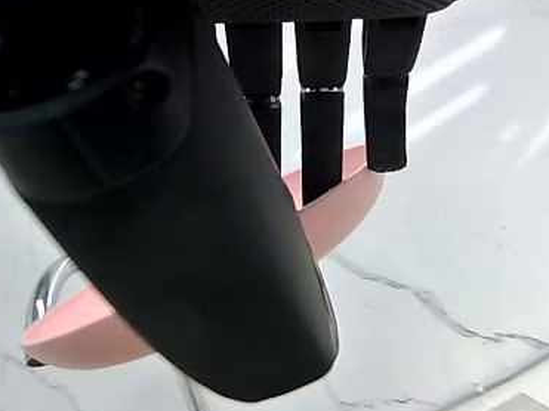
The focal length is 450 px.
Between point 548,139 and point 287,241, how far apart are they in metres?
0.574

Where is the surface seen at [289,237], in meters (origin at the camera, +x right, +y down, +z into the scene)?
(0.003, 0.005, 0.076)

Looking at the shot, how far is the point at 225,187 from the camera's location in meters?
0.063

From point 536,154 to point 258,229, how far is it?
57.0 centimetres

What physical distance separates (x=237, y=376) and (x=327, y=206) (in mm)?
99

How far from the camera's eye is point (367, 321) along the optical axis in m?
0.552

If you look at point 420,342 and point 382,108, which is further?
point 420,342

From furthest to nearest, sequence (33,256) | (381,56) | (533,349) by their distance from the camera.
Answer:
(33,256) → (533,349) → (381,56)

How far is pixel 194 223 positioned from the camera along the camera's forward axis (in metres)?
0.063

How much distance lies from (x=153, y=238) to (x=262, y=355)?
33mm

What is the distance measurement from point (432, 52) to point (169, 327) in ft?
2.035

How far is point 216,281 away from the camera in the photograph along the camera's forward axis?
70 mm

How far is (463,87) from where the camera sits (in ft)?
1.880

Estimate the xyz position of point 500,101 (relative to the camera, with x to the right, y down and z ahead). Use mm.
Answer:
(297, -136, 556)

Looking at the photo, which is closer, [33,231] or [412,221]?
[412,221]

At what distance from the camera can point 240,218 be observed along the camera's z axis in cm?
6.7

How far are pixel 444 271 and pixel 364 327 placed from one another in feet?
0.387

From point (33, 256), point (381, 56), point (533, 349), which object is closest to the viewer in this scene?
point (381, 56)

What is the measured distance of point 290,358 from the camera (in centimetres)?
8.6

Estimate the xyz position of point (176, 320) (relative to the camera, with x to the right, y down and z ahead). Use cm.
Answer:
(-1.5, 1.8, 7.4)

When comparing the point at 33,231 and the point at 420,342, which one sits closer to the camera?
the point at 420,342

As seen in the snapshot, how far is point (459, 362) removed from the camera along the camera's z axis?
0.514 m

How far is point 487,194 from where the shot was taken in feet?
1.769
